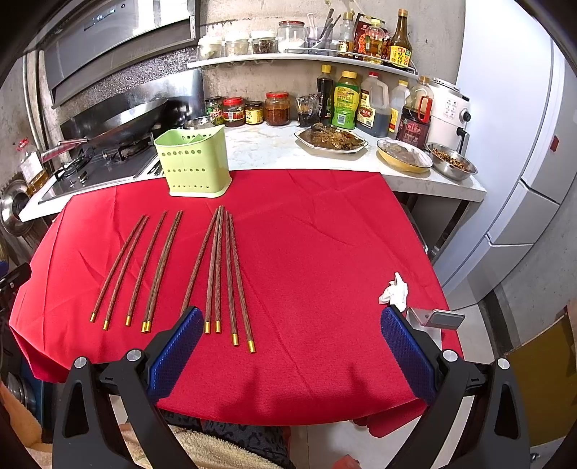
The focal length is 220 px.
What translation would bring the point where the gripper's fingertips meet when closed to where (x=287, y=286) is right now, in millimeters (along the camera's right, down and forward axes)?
(-6, 19, 180)

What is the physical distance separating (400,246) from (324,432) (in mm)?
819

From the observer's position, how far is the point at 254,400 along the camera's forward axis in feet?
0.675

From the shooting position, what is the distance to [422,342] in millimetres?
75

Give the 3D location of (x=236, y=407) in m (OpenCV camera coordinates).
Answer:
(-0.062, 0.181, 0.199)

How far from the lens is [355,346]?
25.2 centimetres

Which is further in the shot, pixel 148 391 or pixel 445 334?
pixel 445 334

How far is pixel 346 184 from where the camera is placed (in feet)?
1.571

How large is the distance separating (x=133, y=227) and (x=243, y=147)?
0.395 metres

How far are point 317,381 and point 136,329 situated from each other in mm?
255

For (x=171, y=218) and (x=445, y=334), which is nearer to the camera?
(x=445, y=334)

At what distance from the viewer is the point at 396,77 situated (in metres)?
0.597

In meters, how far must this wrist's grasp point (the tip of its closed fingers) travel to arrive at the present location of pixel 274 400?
0.158

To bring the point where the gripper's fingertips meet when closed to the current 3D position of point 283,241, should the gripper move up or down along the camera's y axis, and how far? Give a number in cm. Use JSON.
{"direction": "up", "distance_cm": 4.5}

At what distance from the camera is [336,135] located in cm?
61.4

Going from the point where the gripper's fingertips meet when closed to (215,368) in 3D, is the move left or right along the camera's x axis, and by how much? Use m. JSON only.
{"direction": "left", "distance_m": 0.092}

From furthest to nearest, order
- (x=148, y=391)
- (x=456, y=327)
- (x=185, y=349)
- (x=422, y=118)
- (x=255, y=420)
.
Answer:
(x=422, y=118)
(x=456, y=327)
(x=255, y=420)
(x=185, y=349)
(x=148, y=391)

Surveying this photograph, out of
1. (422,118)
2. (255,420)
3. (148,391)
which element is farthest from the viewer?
(422,118)

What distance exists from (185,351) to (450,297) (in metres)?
1.501

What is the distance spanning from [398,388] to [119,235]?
0.549 meters

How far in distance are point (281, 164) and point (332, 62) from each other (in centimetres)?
50.0

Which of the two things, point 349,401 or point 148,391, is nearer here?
point 148,391

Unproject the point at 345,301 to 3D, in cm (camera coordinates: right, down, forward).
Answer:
(7.5, 7.5, 29.5)

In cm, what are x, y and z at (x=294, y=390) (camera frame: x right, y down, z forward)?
(0.4, 16.3, 21.6)

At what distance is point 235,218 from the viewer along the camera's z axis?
1.296ft

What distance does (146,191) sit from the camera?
459 millimetres

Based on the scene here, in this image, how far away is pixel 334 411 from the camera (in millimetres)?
198
